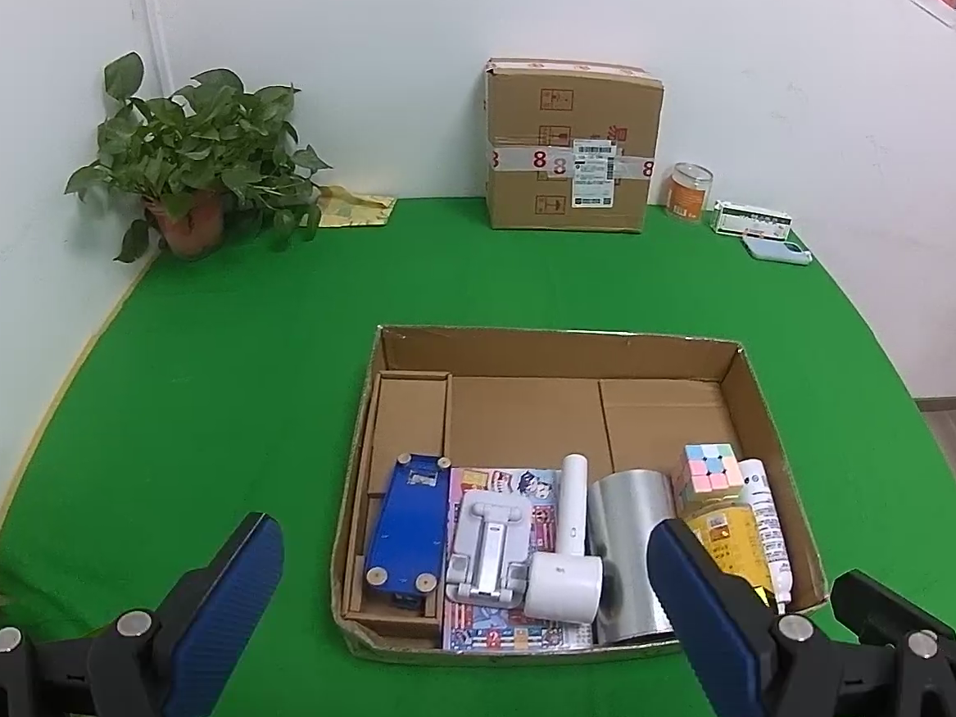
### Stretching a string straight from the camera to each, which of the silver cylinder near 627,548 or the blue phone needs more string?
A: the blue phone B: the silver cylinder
A

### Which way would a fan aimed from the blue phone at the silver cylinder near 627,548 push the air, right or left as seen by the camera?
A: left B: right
A

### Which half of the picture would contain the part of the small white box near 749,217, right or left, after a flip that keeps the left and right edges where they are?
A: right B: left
A

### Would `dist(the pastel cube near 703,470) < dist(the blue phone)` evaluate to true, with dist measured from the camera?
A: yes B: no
A

